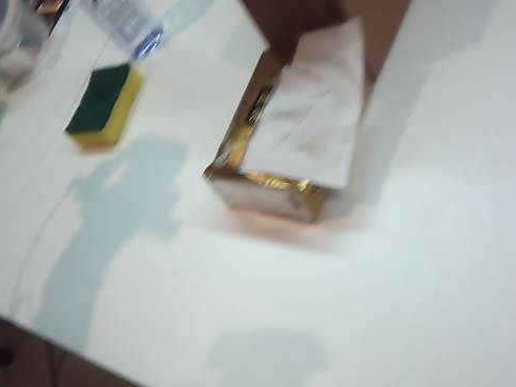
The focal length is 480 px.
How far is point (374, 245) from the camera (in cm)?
37.3
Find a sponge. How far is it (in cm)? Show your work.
Position in the image: (100, 116)
Endpoints: (85, 147), (125, 64)
Apparent size = √((125 − 85)² + (147 − 64)²) = 92 px
Actual size ≈ 11.7 cm
Depth = focal length × actual size / apparent size = 480 × 11.7 / 92 = 61.0 cm
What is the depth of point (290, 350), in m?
0.37
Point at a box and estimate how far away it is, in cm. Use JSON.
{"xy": [296, 199], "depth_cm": 37.9}
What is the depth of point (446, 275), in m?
0.34
